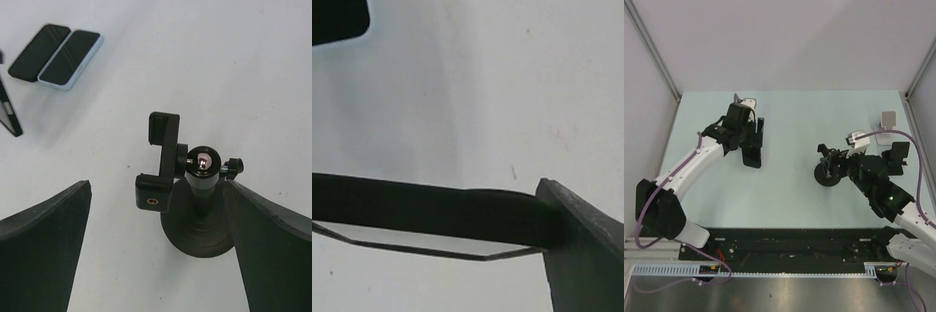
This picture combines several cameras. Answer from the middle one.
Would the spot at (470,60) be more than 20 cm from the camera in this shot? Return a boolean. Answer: True
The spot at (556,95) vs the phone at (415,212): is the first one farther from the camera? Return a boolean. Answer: True
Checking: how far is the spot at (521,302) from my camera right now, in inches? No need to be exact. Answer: 13 in.
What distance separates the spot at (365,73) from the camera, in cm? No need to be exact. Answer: 30 cm.
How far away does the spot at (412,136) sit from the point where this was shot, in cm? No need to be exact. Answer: 31 cm.
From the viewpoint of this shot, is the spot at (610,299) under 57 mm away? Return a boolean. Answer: False
